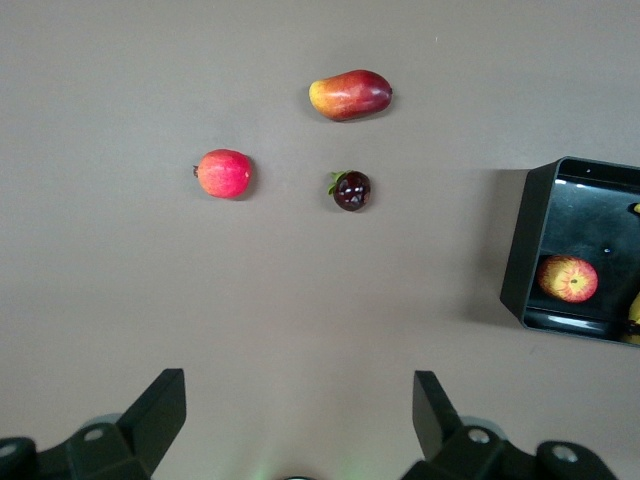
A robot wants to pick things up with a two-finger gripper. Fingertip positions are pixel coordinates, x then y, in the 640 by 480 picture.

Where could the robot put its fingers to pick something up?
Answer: [[345, 69], [356, 124]]

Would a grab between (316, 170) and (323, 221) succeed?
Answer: No

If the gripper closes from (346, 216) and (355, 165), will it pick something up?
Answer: Yes

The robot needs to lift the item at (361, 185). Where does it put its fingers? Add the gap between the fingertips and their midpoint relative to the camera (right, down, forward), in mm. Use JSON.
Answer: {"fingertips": [[348, 165], [350, 217]], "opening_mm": 80, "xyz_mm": [41, -82, 609]}

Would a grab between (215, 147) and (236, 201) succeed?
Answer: Yes

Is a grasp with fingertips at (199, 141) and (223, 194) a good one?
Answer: No

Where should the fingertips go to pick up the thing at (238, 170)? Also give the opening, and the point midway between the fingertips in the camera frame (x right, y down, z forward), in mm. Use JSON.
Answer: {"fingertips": [[223, 203], [230, 144]], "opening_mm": 90, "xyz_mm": [-149, -108, 598]}

